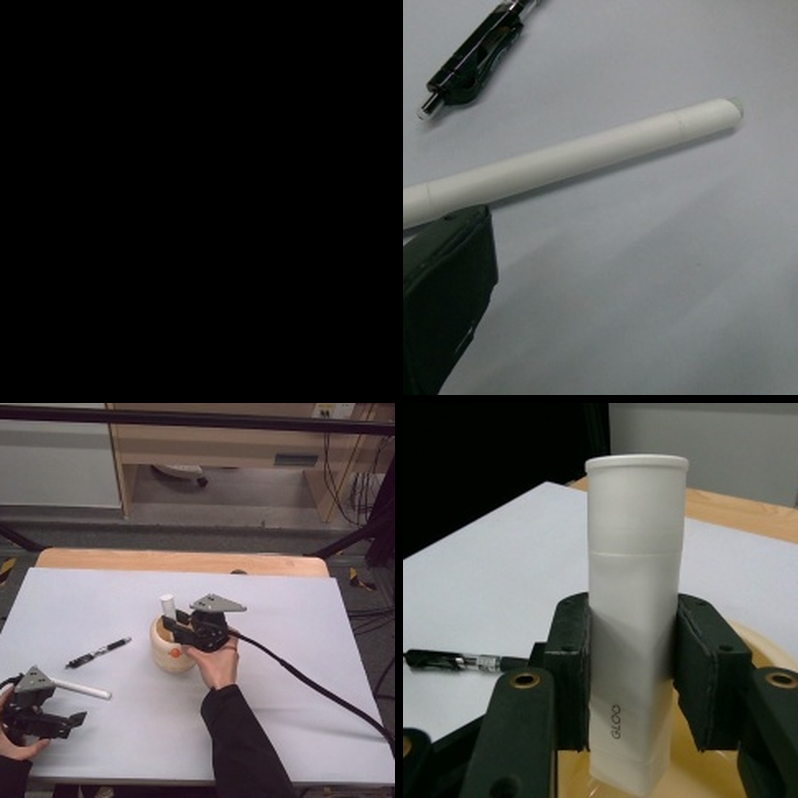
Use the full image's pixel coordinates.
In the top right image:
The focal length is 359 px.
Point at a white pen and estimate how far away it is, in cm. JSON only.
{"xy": [540, 168], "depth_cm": 12.6}
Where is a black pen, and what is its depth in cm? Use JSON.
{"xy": [472, 56], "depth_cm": 14.1}
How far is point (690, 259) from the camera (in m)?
0.13
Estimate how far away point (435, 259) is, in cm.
6.4
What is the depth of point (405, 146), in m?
0.13
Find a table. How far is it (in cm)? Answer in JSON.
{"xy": [777, 105], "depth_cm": 15.7}
